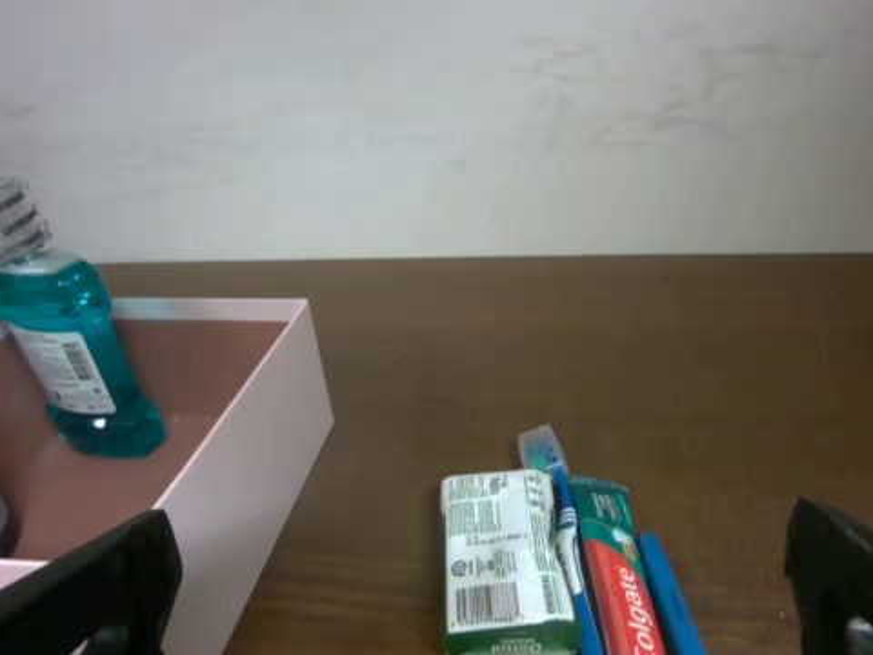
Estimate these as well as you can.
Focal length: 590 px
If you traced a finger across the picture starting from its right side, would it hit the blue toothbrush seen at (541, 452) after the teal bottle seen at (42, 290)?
no
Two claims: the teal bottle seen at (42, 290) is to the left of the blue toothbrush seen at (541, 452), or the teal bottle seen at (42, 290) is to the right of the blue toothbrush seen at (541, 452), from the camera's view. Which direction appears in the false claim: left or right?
right
